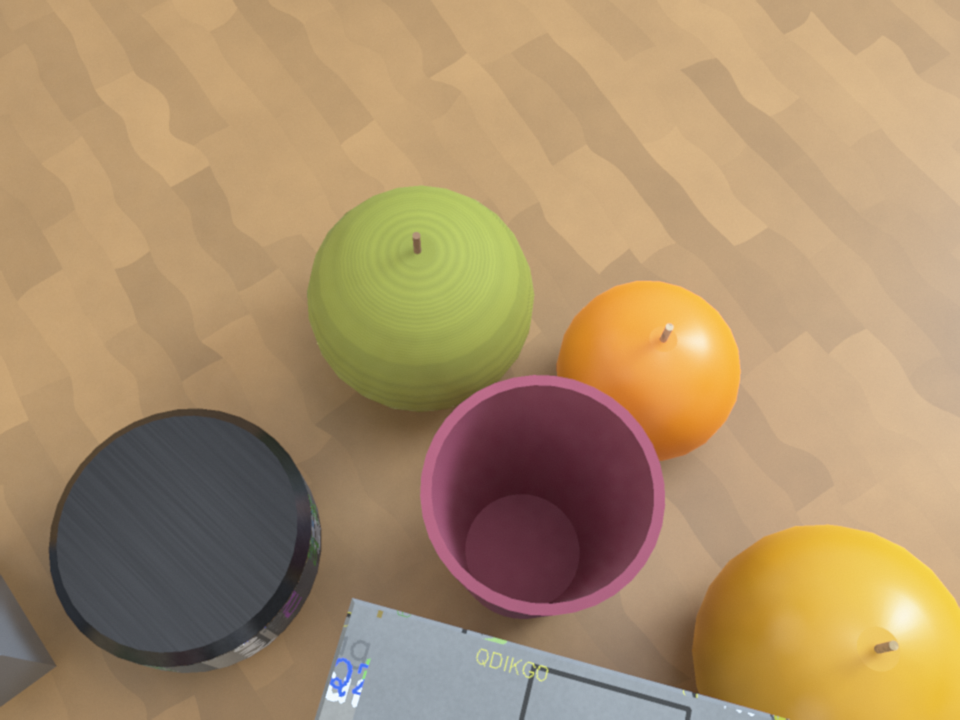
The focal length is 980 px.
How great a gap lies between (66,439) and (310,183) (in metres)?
0.138

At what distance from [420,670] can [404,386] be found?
0.162 meters

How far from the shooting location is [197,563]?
1.031ft

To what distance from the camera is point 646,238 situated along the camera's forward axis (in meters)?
0.401

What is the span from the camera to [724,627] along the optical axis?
291mm

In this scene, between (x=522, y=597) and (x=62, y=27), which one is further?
(x=62, y=27)

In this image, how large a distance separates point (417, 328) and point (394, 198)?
0.048m

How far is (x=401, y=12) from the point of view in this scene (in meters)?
0.440

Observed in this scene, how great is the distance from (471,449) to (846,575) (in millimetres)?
114

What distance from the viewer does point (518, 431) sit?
1.002 ft

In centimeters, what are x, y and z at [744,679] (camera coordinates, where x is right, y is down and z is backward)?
(7.5, 9.1, -28.0)

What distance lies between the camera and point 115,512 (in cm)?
32.0

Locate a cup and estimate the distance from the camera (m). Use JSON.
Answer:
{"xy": [542, 496], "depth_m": 0.354}

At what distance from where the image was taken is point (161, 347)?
0.379 meters

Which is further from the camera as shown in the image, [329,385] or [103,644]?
[329,385]

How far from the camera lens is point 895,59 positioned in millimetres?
436

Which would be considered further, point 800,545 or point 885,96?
point 885,96

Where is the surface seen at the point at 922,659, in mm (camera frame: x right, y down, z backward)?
(121, 82, -270)
